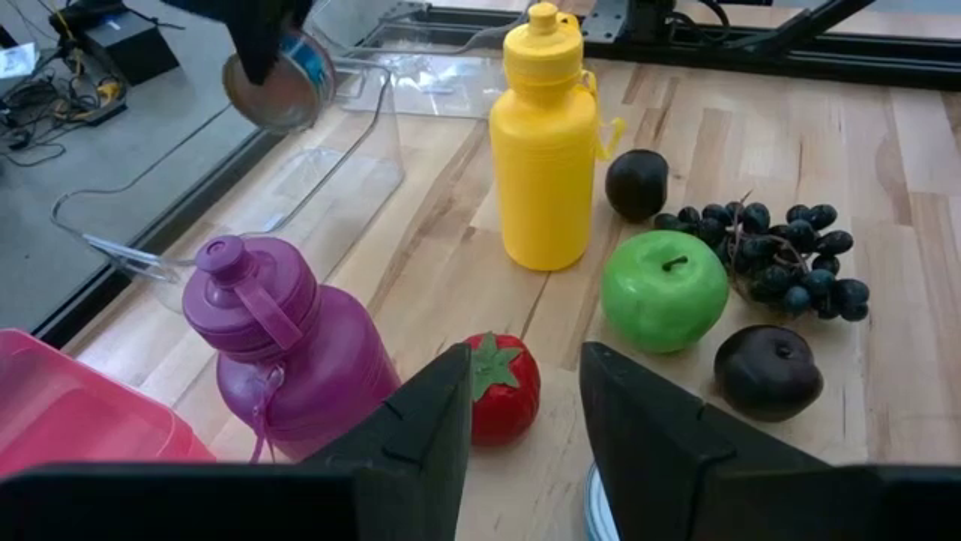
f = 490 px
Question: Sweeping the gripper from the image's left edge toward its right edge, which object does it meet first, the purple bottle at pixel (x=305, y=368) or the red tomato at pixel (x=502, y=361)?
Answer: The purple bottle

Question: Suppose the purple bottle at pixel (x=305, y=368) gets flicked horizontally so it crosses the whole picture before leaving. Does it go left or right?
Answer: Right

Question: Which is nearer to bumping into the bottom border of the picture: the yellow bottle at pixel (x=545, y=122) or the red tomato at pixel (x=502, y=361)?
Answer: The red tomato

